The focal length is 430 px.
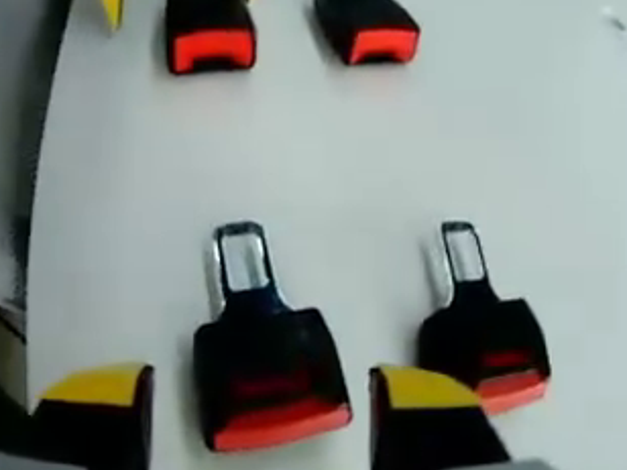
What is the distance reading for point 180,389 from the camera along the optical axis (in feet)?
0.492

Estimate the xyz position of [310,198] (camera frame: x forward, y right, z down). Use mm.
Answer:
(200, -1, -17)

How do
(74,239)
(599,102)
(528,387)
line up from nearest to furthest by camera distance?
(528,387) < (74,239) < (599,102)

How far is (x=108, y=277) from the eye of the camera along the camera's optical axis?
0.535 ft

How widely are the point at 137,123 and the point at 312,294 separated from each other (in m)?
0.123

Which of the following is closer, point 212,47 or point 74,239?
point 74,239

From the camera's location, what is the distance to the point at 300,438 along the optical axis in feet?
0.442

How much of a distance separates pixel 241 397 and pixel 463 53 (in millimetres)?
273

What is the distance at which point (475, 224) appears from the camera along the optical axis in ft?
0.697

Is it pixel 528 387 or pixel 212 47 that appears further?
pixel 212 47

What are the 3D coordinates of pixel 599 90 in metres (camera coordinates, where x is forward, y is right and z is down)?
(0.312, 0.266, -0.116)

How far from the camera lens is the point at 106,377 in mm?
92

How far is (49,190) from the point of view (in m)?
0.174

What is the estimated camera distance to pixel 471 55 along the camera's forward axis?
28.5 centimetres

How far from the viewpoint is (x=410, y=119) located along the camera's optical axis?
0.239m

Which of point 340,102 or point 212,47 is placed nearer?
point 212,47

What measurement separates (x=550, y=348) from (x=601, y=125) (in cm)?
20.6

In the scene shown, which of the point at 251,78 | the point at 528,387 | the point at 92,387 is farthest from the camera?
the point at 251,78

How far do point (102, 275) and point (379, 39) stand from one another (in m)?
0.198

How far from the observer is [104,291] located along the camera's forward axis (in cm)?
16.0

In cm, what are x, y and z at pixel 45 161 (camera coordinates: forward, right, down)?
(18.1, -13.1, -3.4)

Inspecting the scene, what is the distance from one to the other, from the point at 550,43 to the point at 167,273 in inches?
14.84

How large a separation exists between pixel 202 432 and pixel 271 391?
0.037 metres
